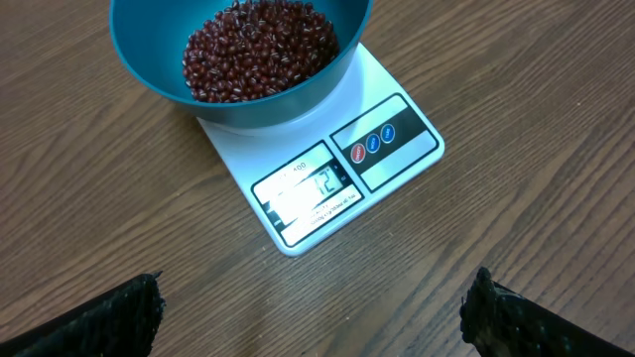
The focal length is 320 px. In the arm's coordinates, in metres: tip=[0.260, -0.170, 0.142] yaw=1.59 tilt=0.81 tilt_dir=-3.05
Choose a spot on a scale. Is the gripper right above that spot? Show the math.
Scale: at (316, 167)
Spot straight below the gripper: (332, 296)
Error right in the image ≈ -0.012 m
Error up in the image ≈ 0.093 m
Image right, in the arm's axes = (cos(yaw), sin(yaw)) = (cos(1.59), sin(1.59)) = (-0.019, 1.000)
Image up, in the arm's axes = (-sin(yaw), cos(yaw)) = (-1.000, -0.019)
Move = error right · image right + error up · image up = -0.012 · (-0.019, 1.000) + 0.093 · (-1.000, -0.019) = (-0.093, -0.014) m
Target = tip + move = (0.260, -0.170) + (-0.093, -0.014) = (0.167, -0.184) m
Distance to move = √((-0.093)² + (-0.014)²) = 0.094 m
Lined up (within 0.02 m)? 0.094 ≥ 0.02, so no
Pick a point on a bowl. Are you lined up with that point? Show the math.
Bowl: at (153, 24)
Spot straight below the gripper: (332, 296)
Error right in the image ≈ -0.128 m
Error up in the image ≈ 0.186 m
Image right, in the arm's axes = (cos(yaw), sin(yaw)) = (cos(1.59), sin(1.59)) = (-0.019, 1.000)
Image up, in the arm's axes = (-sin(yaw), cos(yaw)) = (-1.000, -0.019)
Move = error right · image right + error up · image up = -0.128 · (-0.019, 1.000) + 0.186 · (-1.000, -0.019) = (-0.184, -0.132) m
Target = tip + move = (0.260, -0.170) + (-0.184, -0.132) = (0.076, -0.302) m
Distance to move = √((-0.184)² + (-0.132)²) = 0.226 m
Lined up (within 0.02 m)? 0.226 ≥ 0.02, so no
